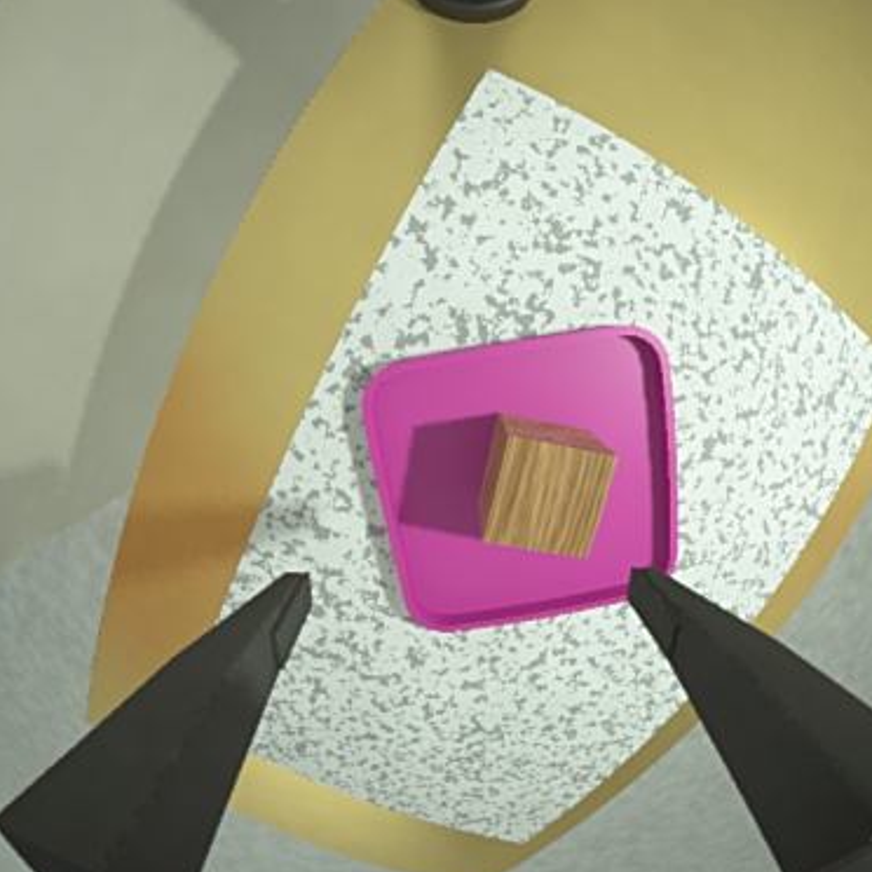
**Question:** Is the pointing axis of your fingers within 2 cm of the cube? Yes or no?
**Answer:** no

**Question:** From the TCP, which is closer: the tray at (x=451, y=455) or the point at (x=399, y=172)?
**Answer:** the tray

**Question:** How far left or right of the fingertips is the point at (x=341, y=554)?
**Answer:** 8.0 cm to the left

**Question:** To point my fingers straight at the point at (x=378, y=770), up or down in my image?
**Answer:** down

**Question:** For the point at (x=378, y=770), what's the left/right correction for the gripper?
**Answer:** 6.6 cm to the left

**Question:** Depth estimate for the point at (x=341, y=554), please.
**Answer:** about 33.8 cm

**Question:** how far is the cube in front of gripper along the direction its pointing
**Answer:** about 9.9 cm

